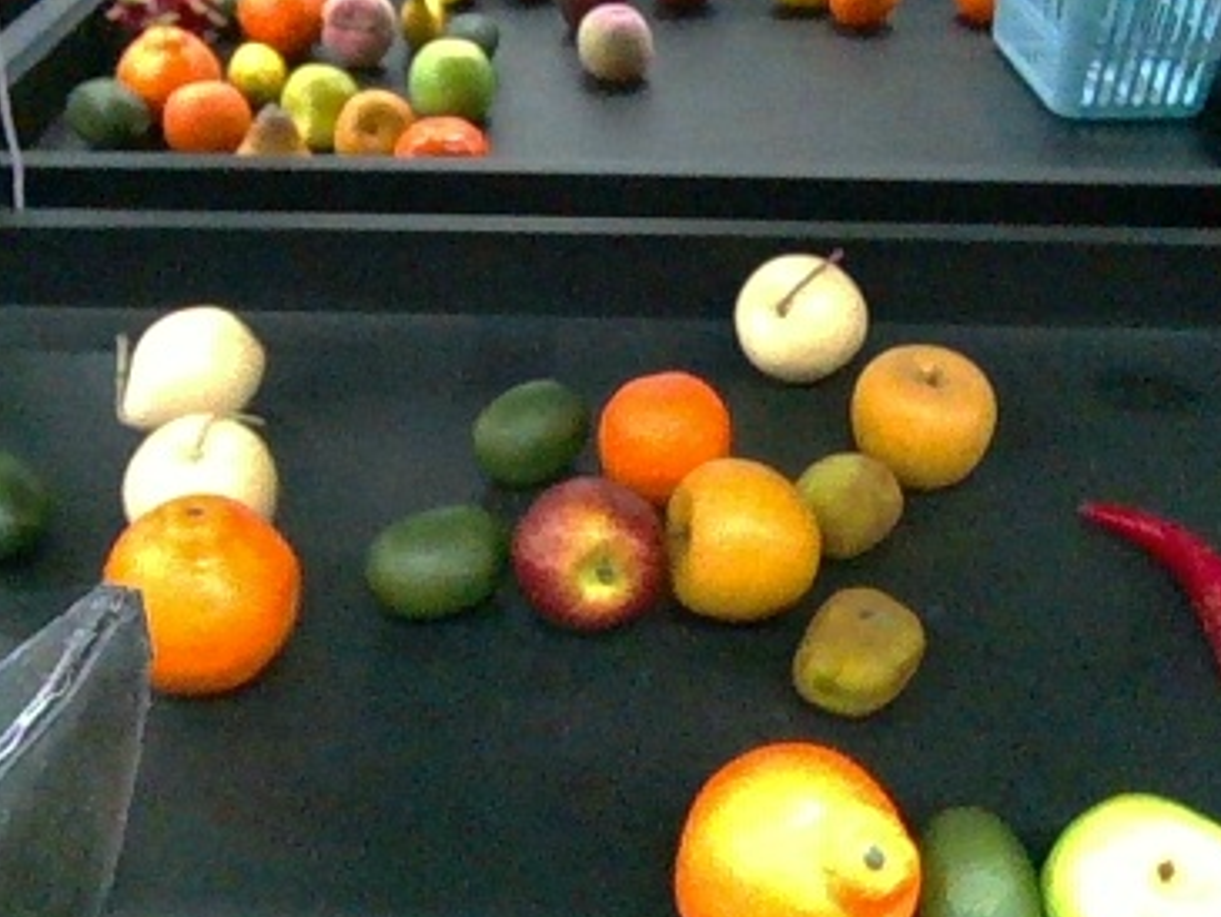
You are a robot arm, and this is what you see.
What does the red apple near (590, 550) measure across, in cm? Roughly 8.0 centimeters.
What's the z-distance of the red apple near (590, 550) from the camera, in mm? Roughly 696 millimeters.
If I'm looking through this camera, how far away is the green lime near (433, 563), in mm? Roughly 706 millimeters.
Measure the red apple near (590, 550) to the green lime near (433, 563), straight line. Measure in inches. Roughly 3.3 inches.
